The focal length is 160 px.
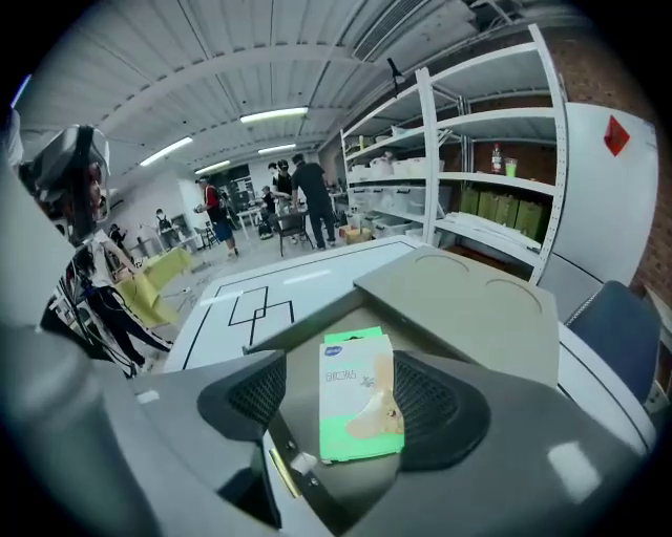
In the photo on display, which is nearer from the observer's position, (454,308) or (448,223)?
(454,308)

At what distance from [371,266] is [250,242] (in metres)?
3.862

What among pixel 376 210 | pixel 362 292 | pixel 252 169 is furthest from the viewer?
pixel 252 169

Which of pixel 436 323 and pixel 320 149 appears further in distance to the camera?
pixel 320 149

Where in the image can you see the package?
(357,404)

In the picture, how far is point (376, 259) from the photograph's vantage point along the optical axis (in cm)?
36.8

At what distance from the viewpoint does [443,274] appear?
0.202 m

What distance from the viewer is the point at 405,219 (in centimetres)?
206.5

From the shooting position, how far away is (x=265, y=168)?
4766 mm

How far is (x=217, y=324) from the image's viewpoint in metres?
0.234

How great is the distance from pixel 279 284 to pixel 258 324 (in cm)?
10.6

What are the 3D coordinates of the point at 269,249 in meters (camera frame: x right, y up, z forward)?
(-1.304, 0.453, 2.983)

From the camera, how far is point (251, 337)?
21.0cm

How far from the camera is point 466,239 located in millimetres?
1477

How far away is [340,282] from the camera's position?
308 mm

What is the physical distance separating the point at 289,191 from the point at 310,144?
3.545 meters

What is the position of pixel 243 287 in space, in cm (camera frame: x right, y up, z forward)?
(-20.6, -3.6, 32.5)

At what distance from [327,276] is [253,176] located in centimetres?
627.8
